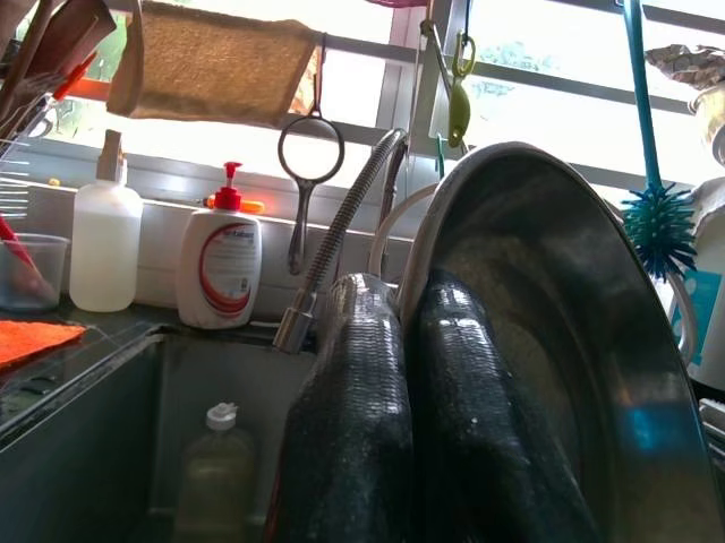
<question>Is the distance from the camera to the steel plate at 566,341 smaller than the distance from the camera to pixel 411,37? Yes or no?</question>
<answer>Yes.</answer>
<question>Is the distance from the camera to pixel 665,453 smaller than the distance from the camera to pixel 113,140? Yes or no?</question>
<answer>Yes.</answer>
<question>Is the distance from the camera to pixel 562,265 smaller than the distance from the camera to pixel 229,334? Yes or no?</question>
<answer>Yes.</answer>
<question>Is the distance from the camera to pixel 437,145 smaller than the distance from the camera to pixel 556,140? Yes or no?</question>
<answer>Yes.</answer>
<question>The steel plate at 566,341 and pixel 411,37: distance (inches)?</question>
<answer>~19.3 inches.</answer>
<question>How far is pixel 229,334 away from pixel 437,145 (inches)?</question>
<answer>~12.7 inches.</answer>
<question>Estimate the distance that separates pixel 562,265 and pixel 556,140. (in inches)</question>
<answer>~19.6 inches.</answer>
